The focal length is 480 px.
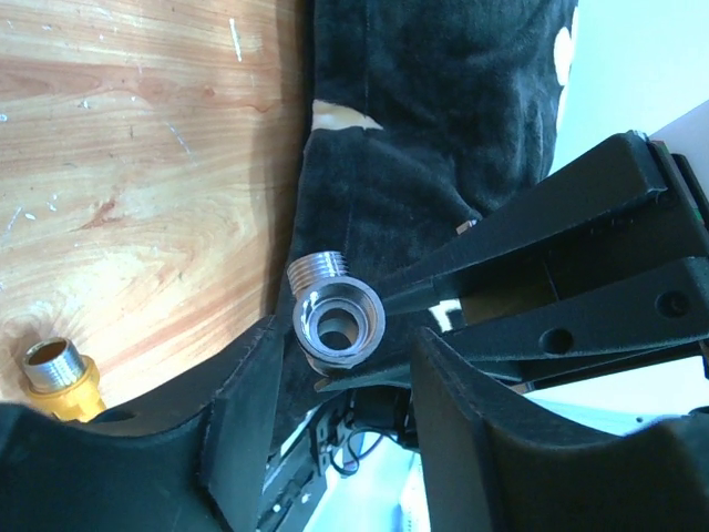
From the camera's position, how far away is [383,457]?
2.402ft

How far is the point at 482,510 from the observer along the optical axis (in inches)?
2.46

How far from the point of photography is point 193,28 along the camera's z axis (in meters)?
0.280

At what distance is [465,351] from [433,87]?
26.0 cm

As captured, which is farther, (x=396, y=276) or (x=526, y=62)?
(x=526, y=62)

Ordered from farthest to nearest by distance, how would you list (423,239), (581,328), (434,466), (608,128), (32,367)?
(608,128) > (423,239) > (32,367) > (581,328) > (434,466)

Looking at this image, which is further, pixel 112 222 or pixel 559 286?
pixel 112 222

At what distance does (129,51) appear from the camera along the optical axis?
240 mm

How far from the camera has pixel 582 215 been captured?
0.146m

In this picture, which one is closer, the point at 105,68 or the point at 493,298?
the point at 493,298

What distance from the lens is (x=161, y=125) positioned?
26.4cm

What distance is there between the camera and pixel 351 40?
1.192 ft

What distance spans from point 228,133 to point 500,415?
0.290m

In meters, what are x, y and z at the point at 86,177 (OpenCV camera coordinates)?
(-0.127, -0.042, 0.223)

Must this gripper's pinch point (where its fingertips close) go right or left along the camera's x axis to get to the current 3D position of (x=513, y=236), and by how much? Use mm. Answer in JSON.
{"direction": "right", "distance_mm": 54}

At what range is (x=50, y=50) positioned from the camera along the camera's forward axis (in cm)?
20.2

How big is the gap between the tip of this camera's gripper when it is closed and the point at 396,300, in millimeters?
24

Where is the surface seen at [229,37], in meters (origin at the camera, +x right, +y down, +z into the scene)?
(-0.082, -0.150, 0.312)

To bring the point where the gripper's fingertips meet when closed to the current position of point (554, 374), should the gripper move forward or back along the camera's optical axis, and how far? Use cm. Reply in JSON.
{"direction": "forward", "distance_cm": 2.6}

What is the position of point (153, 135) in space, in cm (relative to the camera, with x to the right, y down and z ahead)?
(-11.0, -7.1, 26.0)

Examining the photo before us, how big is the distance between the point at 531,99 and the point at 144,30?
284 mm

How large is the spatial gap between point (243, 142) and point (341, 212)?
0.279 feet

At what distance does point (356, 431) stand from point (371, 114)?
0.356 meters

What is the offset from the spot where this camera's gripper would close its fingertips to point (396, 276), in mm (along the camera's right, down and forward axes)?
(17, -16, 17)

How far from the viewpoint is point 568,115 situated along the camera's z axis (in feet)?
2.161

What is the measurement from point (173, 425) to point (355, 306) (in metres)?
0.080

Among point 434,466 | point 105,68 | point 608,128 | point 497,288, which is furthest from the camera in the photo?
point 608,128
